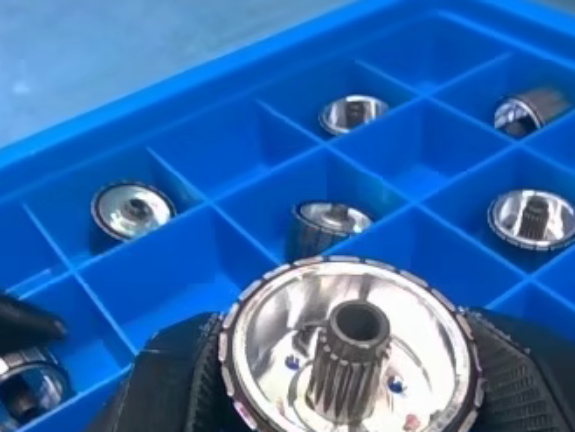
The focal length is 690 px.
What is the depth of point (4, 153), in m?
0.247
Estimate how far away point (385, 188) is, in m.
0.246
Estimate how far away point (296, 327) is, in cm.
9.6
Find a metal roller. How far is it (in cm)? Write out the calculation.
Location: (350, 369)
Edges: (231, 403), (481, 394)
Apparent size = sqrt((481 - 231)^2 + (403 - 394)^2) = 250 px
Actual size ≈ 3.1 cm
Distance from the camera = focal length * actual size / apparent size = 690 * 3.1 / 250 = 8.6 cm
